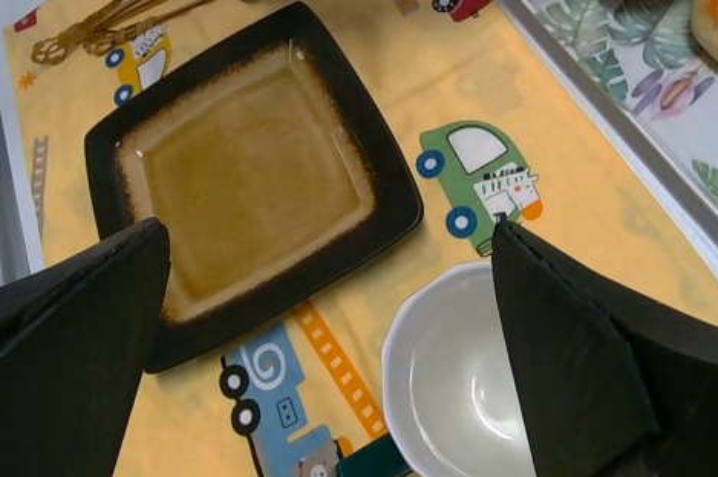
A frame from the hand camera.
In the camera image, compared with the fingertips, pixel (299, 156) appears higher.
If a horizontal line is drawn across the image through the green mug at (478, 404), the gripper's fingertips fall above it.
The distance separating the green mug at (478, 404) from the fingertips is 0.135 m.
